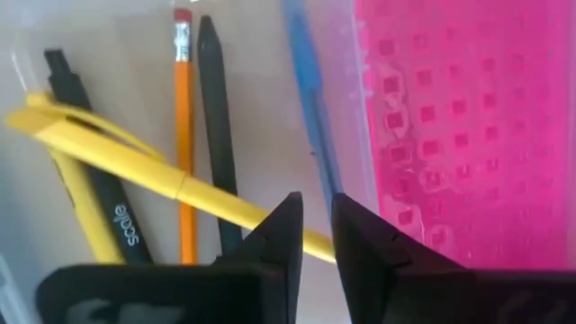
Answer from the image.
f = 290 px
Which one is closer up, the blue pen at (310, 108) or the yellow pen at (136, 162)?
The yellow pen.

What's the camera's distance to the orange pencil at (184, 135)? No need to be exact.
12 cm.

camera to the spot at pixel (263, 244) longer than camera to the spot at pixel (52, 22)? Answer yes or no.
No

